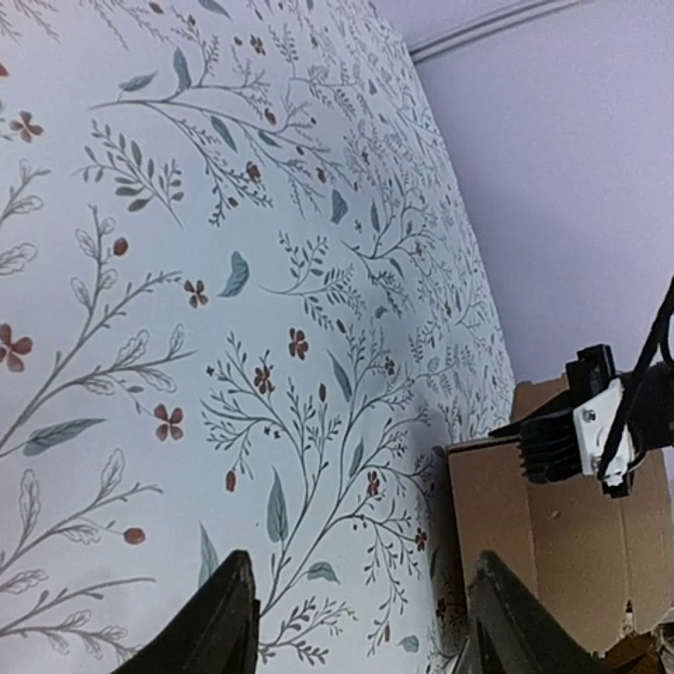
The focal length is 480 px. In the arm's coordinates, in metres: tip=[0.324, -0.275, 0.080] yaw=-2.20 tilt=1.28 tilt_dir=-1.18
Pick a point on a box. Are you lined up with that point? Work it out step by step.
Box: pixel (542, 541)
Going straight down, the gripper lands at: (138, 560)
Offset right in the picture: about 0.296 m
Offset up in the picture: about 0.021 m
Picture right, in the arm's axes = (cos(yaw), sin(yaw)) = (cos(-2.20), sin(-2.20)) = (-0.589, -0.808)
Picture up, in the arm's axes = (-sin(yaw), cos(yaw)) = (0.808, -0.589)
Move = offset right * picture right + offset up * picture up = 0.296 * (-0.589, -0.808) + 0.021 * (0.808, -0.589) = (-0.157, -0.252) m
Target = tip + move = (0.324, -0.275) + (-0.157, -0.252) = (0.167, -0.527) m
Distance to move = sqrt((-0.157)^2 + (-0.252)^2) = 0.297 m
Lined up (within 0.02 m)? 0.297 >= 0.02, so no
